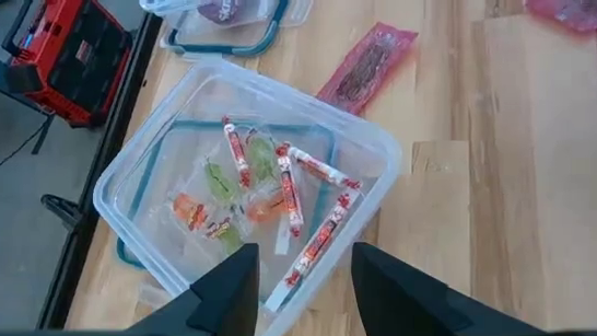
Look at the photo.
sideways alignment to the candy stick at pixel x=316, y=168: 2 centimeters right.
fingertip plane to the pink packet at pixel x=353, y=85: 28 centimeters.
left-right and up-down from the tool axis to the pink packet at pixel x=353, y=85: 7 centimeters right; 4 centimeters up.
axial distance tip to the candy stick at pixel x=316, y=168: 20 centimeters.
